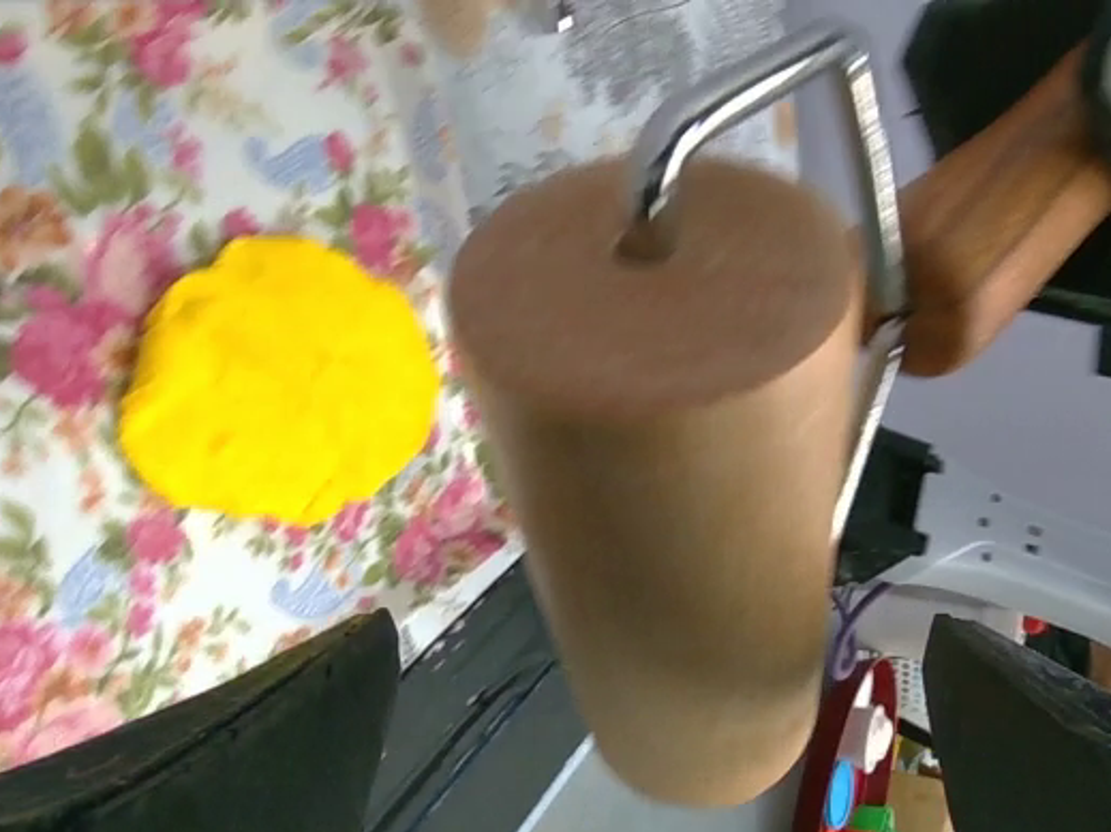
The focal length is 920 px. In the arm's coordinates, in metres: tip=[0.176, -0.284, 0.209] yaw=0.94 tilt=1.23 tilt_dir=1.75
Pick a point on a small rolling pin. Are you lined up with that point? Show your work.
Small rolling pin: pixel (666, 304)
Going straight down, the gripper lands at: (2, 551)
Offset right in the image ≈ -0.051 m, after correcting for the viewing angle (in raw pixels, the point is right of the landing spot)
Offset up in the image ≈ 0.046 m
Image right, in the arm's axes = (cos(yaw), sin(yaw)) = (cos(0.94), sin(0.94)) = (0.590, 0.808)
Image up, in the arm's axes = (-sin(yaw), cos(yaw)) = (-0.808, 0.590)
Move = offset right * image right + offset up * image up = -0.051 * (0.590, 0.808) + 0.046 * (-0.808, 0.590) = (-0.067, -0.014) m
New position = tip + move = (0.176, -0.284) + (-0.067, -0.014) = (0.109, -0.298) m
Length of the move = sqrt((-0.067)^2 + (-0.014)^2) = 0.068 m
Lined up (within 0.02 m)? 0.068 >= 0.02, so no
